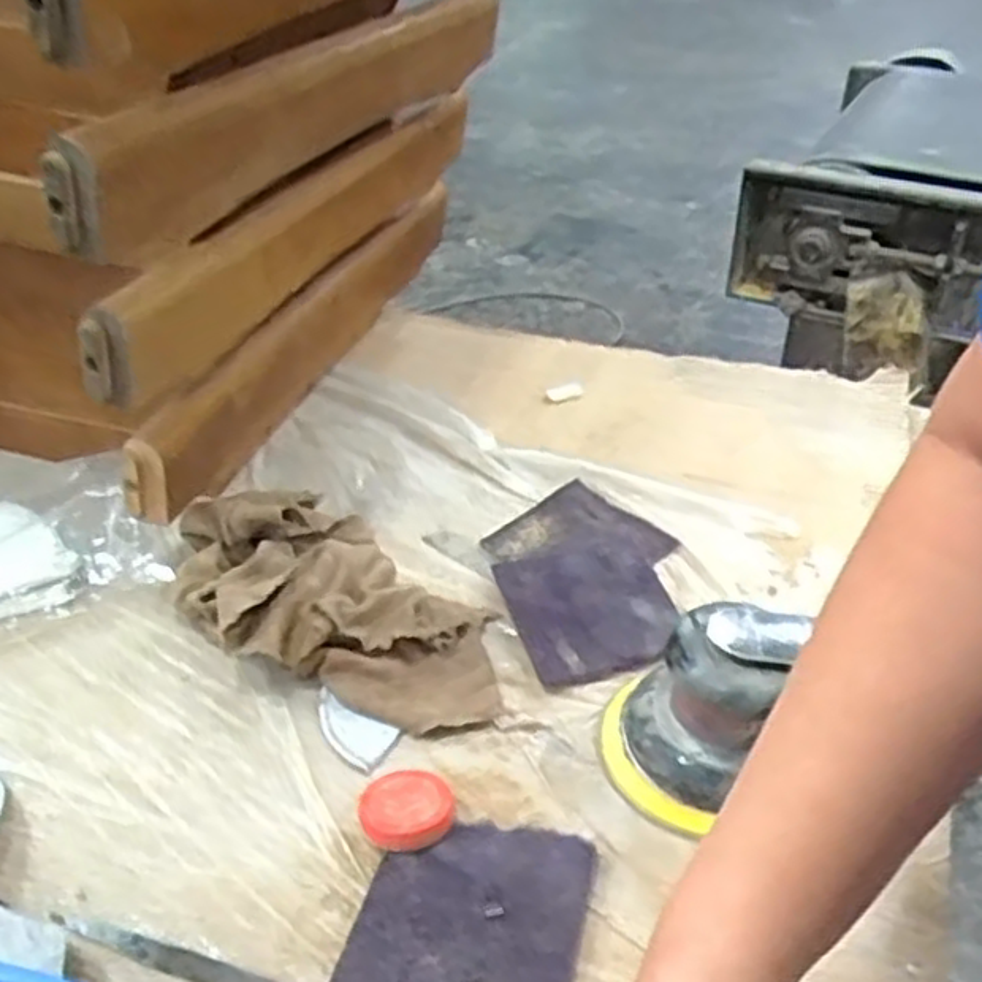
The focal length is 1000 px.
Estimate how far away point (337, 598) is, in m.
0.570
